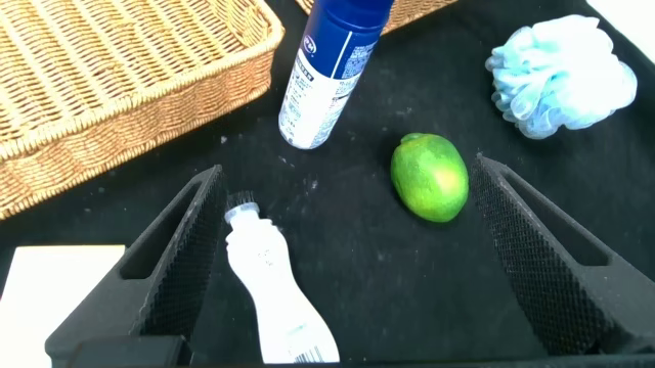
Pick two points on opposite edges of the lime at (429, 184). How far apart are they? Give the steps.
Physical span ≈ 7.5 cm
Edge pixels: (429, 134), (429, 220)
Span in pixels = 220 − 134 = 86 px
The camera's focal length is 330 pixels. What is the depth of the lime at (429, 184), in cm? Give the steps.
Depth = focal length × physical span ÷ span in pixels = 330 × 7.5 ÷ 86 = 28.8 cm
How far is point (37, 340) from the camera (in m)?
0.192
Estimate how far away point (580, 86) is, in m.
0.337
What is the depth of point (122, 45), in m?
0.296
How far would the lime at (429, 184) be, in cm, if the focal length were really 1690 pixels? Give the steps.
Depth = focal length × physical span ÷ span in pixels = 1690 × 7.5 ÷ 86 = 147.4 cm
